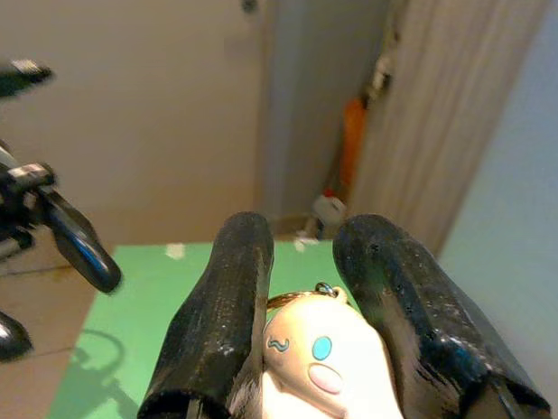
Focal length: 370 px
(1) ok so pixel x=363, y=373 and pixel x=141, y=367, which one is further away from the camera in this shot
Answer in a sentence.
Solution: That's pixel x=141, y=367.
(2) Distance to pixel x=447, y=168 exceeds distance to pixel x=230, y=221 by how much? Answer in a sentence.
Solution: Pixel x=447, y=168 is 75.2 centimetres farther back.
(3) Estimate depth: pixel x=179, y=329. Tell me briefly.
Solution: 6.2 centimetres or so.
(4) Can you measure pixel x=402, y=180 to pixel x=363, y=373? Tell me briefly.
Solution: Around 97.8 centimetres.
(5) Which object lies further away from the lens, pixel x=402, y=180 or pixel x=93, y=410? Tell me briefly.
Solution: Pixel x=402, y=180, by depth.
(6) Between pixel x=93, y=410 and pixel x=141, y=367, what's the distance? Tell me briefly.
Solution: roughly 7.1 centimetres
